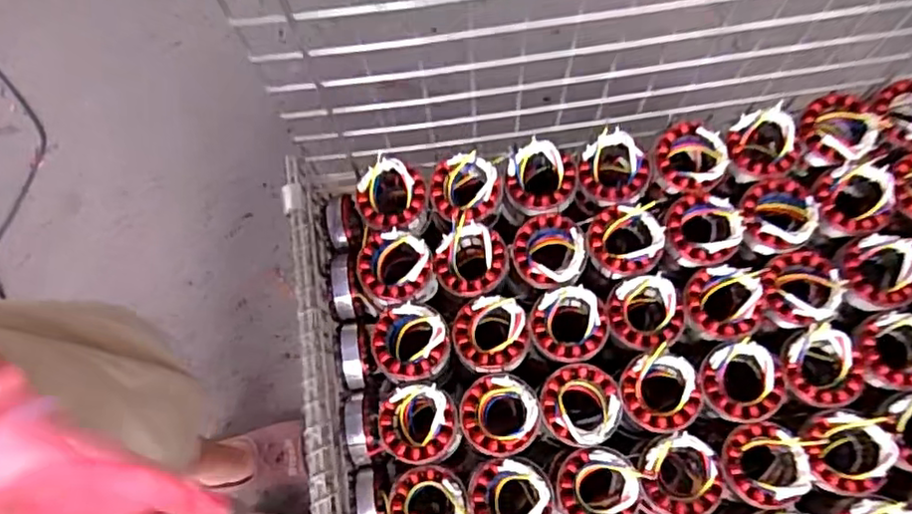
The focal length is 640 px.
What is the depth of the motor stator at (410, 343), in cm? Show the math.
Opposite edges: (370, 343), (451, 343)
Real span ≈ 9.2 cm
Apparent span = 451 - 370 = 81 px
Depth = focal length × real span / apparent span = 640 × 9.2 / 81 = 72.7 cm
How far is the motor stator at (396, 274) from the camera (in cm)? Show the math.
Opposite edges: (355, 268), (432, 269)
Real span ≈ 9.1 cm
Apparent span = √((432 - 355)² + (269 - 268)²) = 77 px
Depth = focal length × real span / apparent span = 640 × 9.1 / 77 = 75.6 cm
